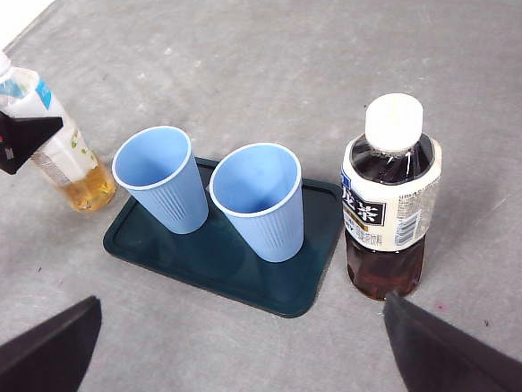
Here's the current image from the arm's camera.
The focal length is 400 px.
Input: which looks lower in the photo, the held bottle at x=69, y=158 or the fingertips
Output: the fingertips
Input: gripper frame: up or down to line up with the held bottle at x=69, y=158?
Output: down
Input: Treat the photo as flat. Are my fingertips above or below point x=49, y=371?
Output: above
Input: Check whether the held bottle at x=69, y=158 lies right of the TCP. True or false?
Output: false
